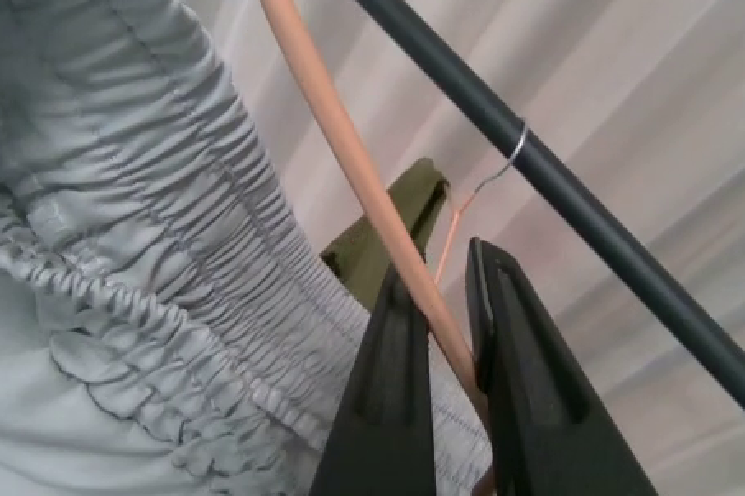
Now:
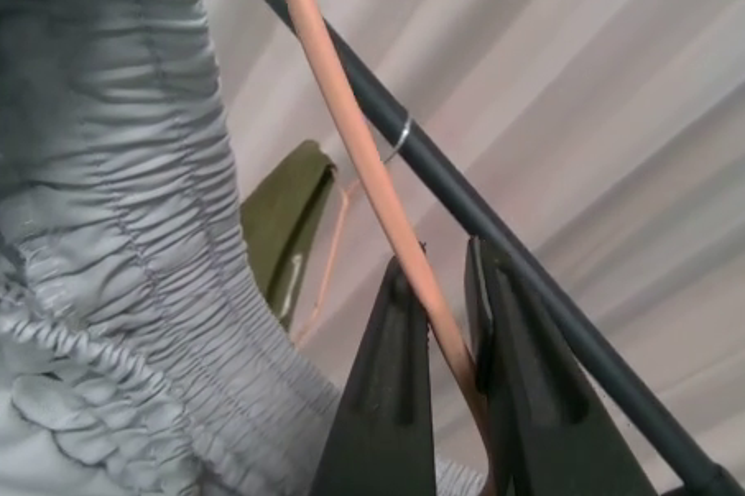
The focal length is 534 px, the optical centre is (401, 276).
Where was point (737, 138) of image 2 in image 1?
out of view
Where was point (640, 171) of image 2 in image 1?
out of view
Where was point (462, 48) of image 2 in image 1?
[556, 38]
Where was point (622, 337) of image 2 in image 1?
[742, 340]
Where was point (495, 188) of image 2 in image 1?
[595, 183]
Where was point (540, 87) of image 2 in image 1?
[643, 74]
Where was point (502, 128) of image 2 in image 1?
[601, 120]
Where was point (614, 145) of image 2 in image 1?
[730, 131]
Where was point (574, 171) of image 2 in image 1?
[684, 161]
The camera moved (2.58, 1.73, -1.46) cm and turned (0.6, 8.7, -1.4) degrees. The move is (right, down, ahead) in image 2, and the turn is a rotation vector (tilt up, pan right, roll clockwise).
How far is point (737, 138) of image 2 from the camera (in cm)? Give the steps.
Match in image 1: out of view, so can't triangulate
Depth: about 85.9 cm
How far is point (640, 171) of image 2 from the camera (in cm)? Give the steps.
Match in image 1: out of view, so can't triangulate
Depth: about 93.3 cm
